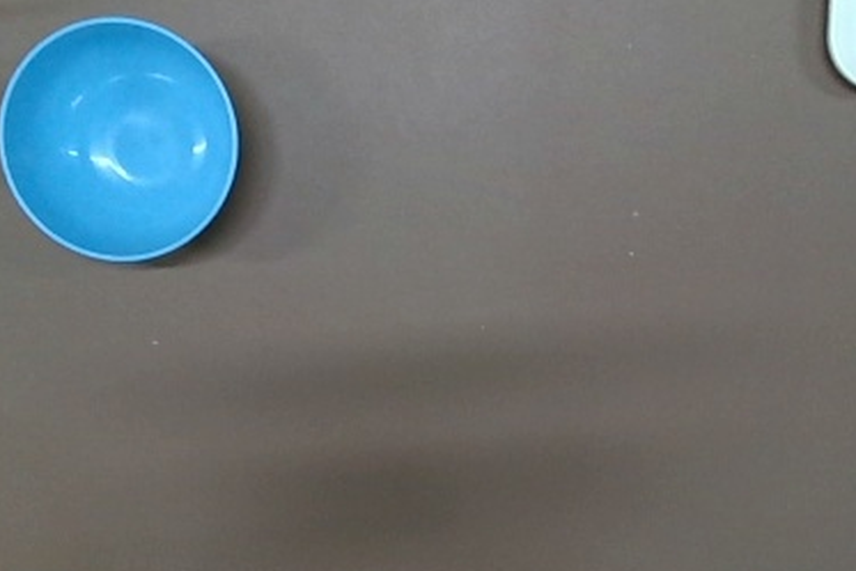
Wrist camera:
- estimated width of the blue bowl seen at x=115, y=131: 131 mm.
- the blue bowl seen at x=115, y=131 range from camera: 534 mm.
